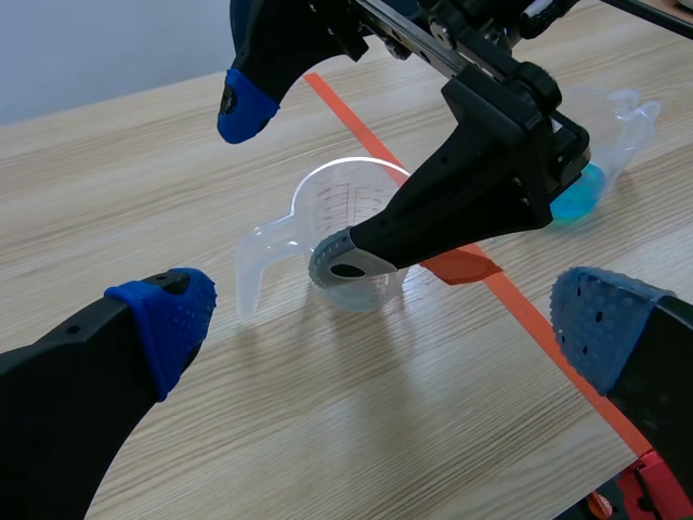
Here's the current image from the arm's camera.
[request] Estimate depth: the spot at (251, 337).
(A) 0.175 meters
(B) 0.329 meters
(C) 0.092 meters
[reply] B
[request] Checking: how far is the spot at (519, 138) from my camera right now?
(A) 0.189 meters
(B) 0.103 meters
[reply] B
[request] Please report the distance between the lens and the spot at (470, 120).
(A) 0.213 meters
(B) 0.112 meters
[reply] B
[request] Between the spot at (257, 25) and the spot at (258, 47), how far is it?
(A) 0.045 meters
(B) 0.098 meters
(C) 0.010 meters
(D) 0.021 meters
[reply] C
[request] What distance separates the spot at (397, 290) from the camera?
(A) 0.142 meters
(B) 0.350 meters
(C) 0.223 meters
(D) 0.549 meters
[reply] B
